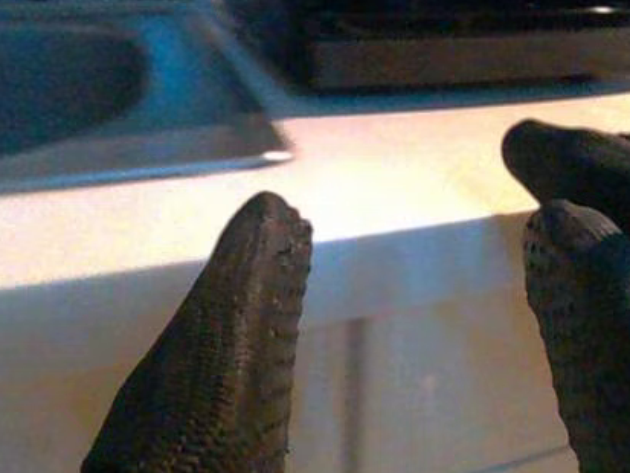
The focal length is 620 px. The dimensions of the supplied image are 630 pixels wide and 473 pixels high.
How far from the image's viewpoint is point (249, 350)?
70 mm

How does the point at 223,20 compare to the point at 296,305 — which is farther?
the point at 223,20

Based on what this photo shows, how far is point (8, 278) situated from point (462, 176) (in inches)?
6.52

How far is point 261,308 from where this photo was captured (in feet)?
0.249

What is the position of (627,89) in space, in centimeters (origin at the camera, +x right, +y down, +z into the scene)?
(20.3, -9.5, 38.0)

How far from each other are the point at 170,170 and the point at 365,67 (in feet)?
0.430

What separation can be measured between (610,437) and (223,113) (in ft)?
0.886

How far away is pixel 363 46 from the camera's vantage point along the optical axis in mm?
314

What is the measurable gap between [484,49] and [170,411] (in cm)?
31.3

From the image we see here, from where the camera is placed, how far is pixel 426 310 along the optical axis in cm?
23.1

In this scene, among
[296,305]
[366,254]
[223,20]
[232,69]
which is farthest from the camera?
[223,20]

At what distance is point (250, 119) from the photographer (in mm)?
304

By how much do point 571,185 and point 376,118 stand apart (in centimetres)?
14.8

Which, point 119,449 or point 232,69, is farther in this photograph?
point 232,69

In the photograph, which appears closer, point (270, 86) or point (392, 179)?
point (392, 179)

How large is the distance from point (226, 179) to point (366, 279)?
0.068 metres

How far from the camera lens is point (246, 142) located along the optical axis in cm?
27.4

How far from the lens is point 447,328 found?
0.791 ft

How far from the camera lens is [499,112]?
1.067 feet

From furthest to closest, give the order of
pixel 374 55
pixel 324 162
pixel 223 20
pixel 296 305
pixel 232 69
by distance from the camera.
pixel 223 20 > pixel 232 69 > pixel 374 55 > pixel 324 162 > pixel 296 305

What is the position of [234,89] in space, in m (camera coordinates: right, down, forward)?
(-0.046, -0.085, 0.353)

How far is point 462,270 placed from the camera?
22.5 cm

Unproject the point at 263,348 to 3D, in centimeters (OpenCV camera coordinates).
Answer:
(-0.6, 1.3, 7.3)
